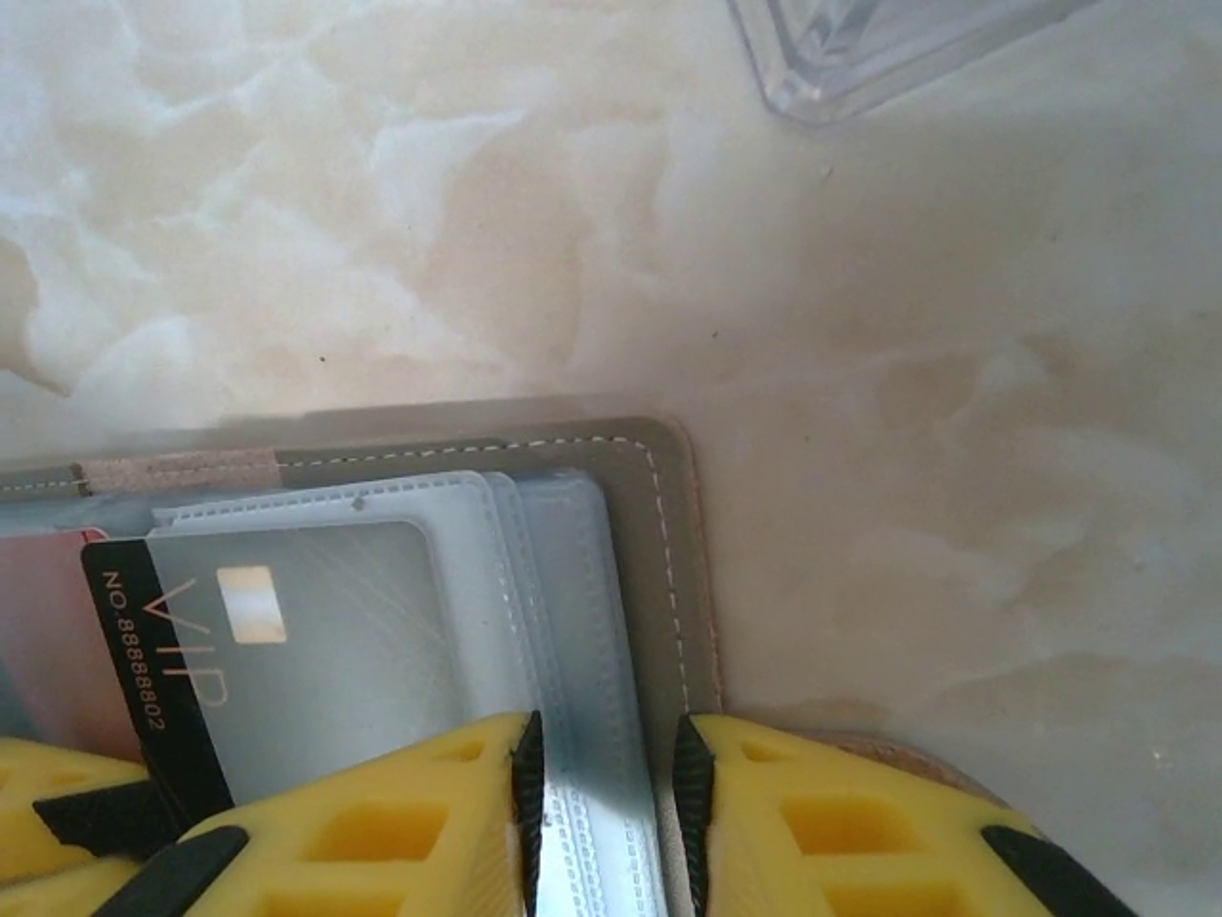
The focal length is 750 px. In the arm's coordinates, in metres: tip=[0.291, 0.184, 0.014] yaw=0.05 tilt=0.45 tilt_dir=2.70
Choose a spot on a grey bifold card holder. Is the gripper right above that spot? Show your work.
Grey bifold card holder: at (312, 610)
Going straight down, the gripper lands at: (626, 735)
Error right in the picture ~ -0.045 m
Error up in the picture ~ 0.012 m
Picture right, in the arm's axes = (cos(yaw), sin(yaw)) = (cos(0.05), sin(0.05)) = (0.999, 0.050)
Picture up, in the arm's axes = (-sin(yaw), cos(yaw)) = (-0.050, 0.999)
Move = error right * picture right + error up * picture up = -0.045 * (0.999, 0.050) + 0.012 * (-0.050, 0.999) = (-0.046, 0.010) m
New position = tip + move = (0.291, 0.184) + (-0.046, 0.010) = (0.245, 0.194) m
Length of the move = sqrt((-0.046)**2 + 0.010**2) = 0.047 m
Lined up (within 0.02 m)? 0.047 >= 0.02, so no
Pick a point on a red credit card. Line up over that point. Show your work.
Red credit card: at (58, 663)
Going straight down, the gripper lands at: (626, 735)
Error right in the picture ~ -0.100 m
Error up in the picture ~ -0.006 m (measured parallel to the ground, though from here the point appears above the landing spot)
Picture right, in the arm's axes = (cos(yaw), sin(yaw)) = (cos(0.05), sin(0.05)) = (0.999, 0.050)
Picture up, in the arm's axes = (-sin(yaw), cos(yaw)) = (-0.050, 0.999)
Move = error right * picture right + error up * picture up = -0.100 * (0.999, 0.050) + (-0.006) * (-0.050, 0.999) = (-0.100, -0.011) m
New position = tip + move = (0.291, 0.184) + (-0.100, -0.011) = (0.191, 0.173) m
Length of the move = sqrt((-0.100)**2 + (-0.011)**2) = 0.101 m
Already lined up (within 0.02 m)? 0.101 >= 0.02, so no
